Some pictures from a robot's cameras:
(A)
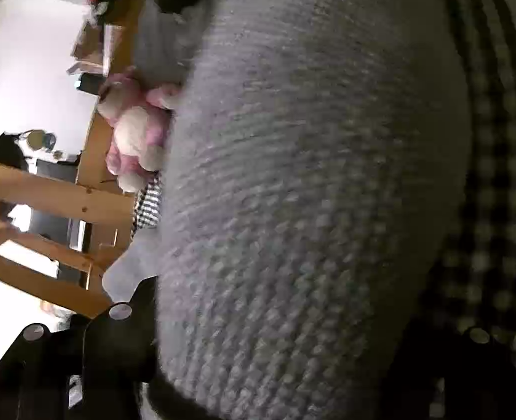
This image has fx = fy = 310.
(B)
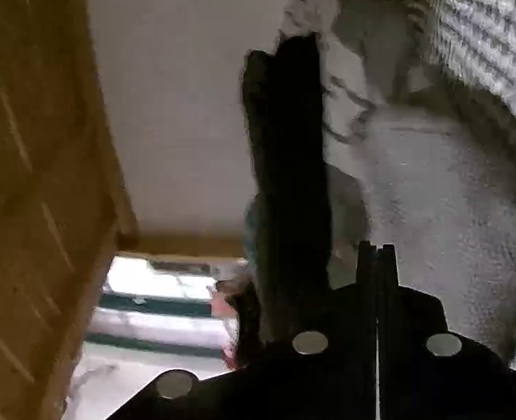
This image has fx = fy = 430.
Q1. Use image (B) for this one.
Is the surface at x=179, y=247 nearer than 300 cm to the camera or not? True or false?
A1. True.

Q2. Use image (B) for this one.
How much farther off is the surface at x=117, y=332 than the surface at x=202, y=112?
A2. About 117.0 cm.

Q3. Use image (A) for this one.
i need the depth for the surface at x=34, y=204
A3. About 72.9 cm.

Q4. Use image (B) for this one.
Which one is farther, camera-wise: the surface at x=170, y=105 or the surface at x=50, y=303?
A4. The surface at x=170, y=105.

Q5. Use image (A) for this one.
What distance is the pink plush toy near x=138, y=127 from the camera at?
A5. About 70.3 cm.

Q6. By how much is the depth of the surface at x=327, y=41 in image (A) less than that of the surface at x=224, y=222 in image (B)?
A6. 157.4 cm.

